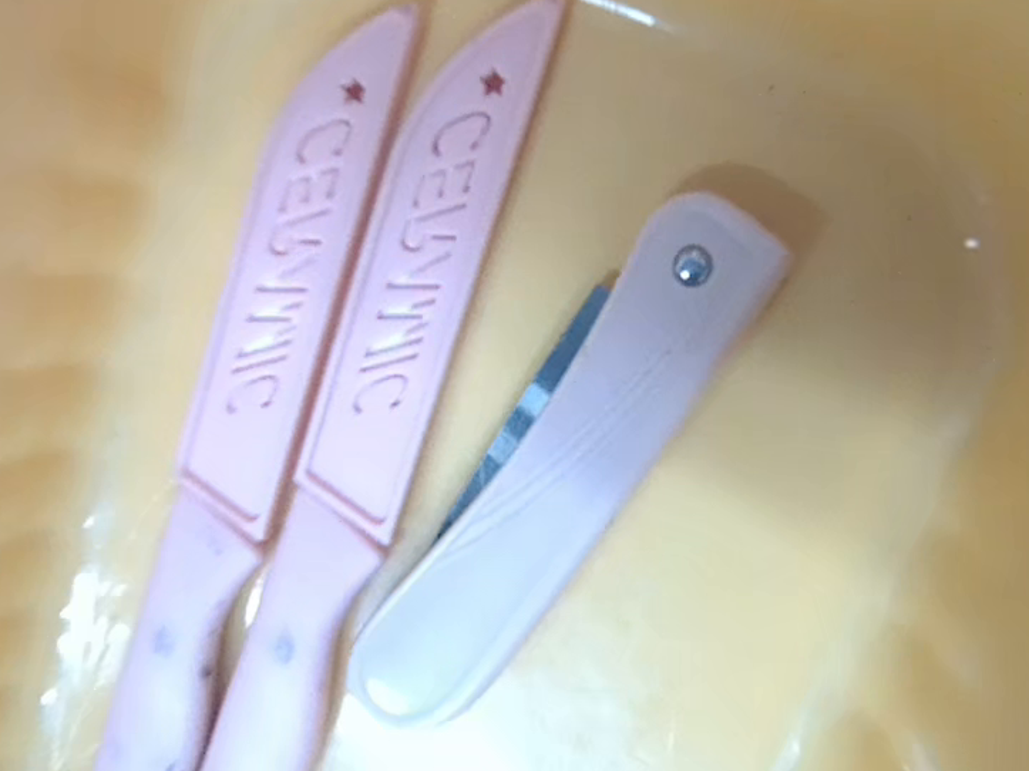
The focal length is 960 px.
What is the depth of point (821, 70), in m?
0.15
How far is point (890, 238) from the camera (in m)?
0.15
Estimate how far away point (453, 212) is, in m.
0.15
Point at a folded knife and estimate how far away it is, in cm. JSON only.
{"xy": [581, 453], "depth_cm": 15.1}
